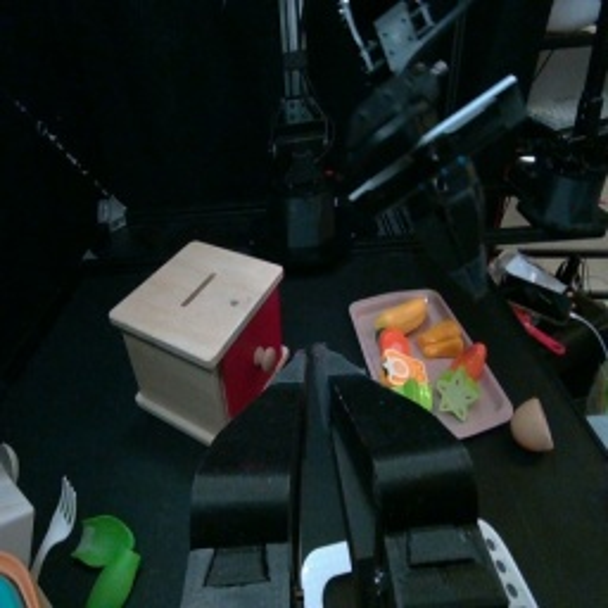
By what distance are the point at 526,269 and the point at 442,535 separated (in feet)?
3.27

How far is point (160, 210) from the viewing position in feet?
2.55

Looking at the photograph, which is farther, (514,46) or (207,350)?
(514,46)

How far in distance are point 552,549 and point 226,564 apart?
36.4 centimetres

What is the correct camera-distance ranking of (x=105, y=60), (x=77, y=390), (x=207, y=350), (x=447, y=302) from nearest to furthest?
(x=207, y=350), (x=77, y=390), (x=447, y=302), (x=105, y=60)

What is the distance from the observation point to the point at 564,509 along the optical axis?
0.34 m

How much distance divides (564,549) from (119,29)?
2.721 ft

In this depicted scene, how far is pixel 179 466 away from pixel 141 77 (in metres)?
0.56

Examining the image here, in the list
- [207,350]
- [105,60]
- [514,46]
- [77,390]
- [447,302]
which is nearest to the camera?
[207,350]

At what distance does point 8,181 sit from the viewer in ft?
1.61

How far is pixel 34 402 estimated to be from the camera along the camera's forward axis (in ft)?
1.50

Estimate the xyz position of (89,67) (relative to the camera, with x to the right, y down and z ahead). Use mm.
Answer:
(-384, -318, 653)

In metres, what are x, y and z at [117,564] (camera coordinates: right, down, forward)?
(-0.157, 0.161, 0.307)

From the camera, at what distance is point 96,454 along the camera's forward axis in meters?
0.40

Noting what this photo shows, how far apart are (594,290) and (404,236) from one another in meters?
0.56

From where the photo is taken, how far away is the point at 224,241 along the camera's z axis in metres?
0.70

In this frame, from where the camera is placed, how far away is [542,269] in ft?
3.04

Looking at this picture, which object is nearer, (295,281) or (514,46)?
(295,281)

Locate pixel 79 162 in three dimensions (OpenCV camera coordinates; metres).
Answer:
(-0.390, -0.187, 0.637)

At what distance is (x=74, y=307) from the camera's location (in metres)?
0.58

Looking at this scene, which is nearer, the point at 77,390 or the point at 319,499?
the point at 319,499

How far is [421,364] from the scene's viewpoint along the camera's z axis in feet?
1.47

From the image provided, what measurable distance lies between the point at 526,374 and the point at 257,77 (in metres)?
0.61
